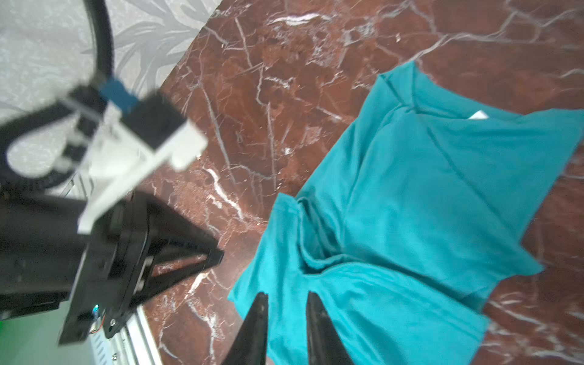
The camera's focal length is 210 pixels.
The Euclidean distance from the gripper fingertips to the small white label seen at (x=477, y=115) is 26.4 centimetres.
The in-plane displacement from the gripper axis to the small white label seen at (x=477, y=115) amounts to 20.5 centimetres to the right and 5.1 centimetres up.
